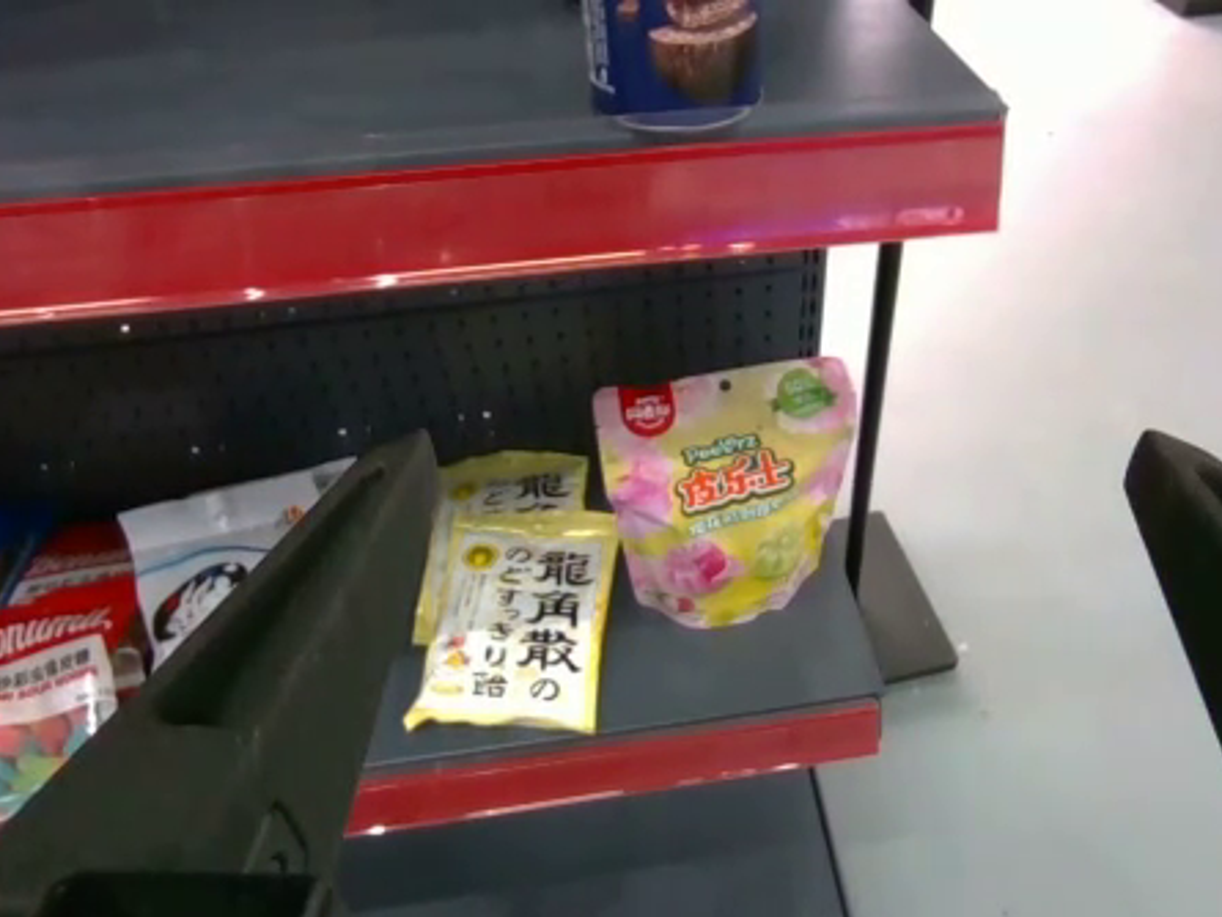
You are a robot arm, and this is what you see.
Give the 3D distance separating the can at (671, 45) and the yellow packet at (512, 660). The distance is about 45.2 centimeters.
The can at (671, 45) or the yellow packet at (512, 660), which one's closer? The can is closer.
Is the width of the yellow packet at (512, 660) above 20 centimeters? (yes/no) No.
